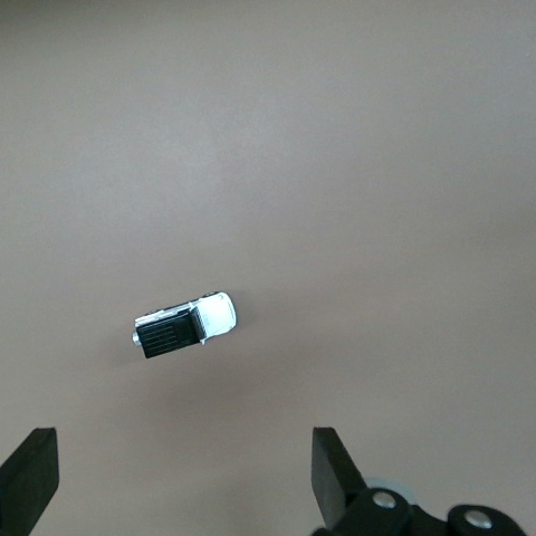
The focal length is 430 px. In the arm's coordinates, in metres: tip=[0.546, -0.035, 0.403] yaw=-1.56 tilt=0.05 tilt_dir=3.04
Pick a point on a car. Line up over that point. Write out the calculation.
Car: at (173, 328)
Going straight down, the gripper lands at: (207, 277)
Error right in the image ≈ -0.041 m
Error up in the image ≈ -0.054 m
Image right, in the arm's axes = (cos(yaw), sin(yaw)) = (cos(-1.56), sin(-1.56)) = (0.011, -1.000)
Image up, in the arm's axes = (-sin(yaw), cos(yaw)) = (1.000, 0.011)
Move = error right × image right + error up × image up = -0.041 × (0.011, -1.000) + (-0.054) × (1.000, 0.011) = (-0.054, 0.040) m
New position = tip + move = (0.546, -0.035) + (-0.054, 0.040) = (0.492, 0.005) m
Length of the move = √((-0.054)² + 0.040²) = 0.067 m
Lined up before moving (within 0.02 m)? 0.067 ≥ 0.02, so no
